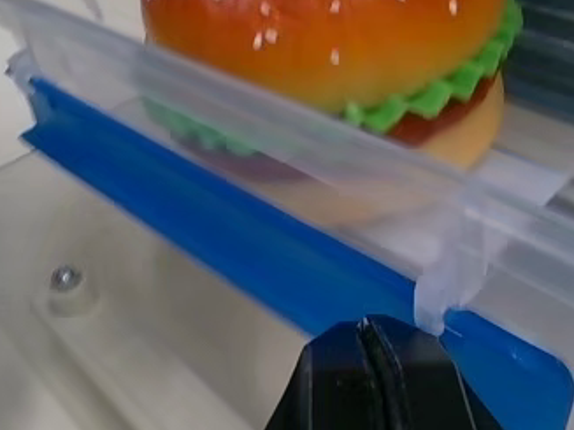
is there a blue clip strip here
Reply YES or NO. YES
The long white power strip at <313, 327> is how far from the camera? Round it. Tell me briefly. I don't see the long white power strip anywhere in the frame.
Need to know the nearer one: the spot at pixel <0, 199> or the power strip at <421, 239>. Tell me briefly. The camera can't see the power strip from here.
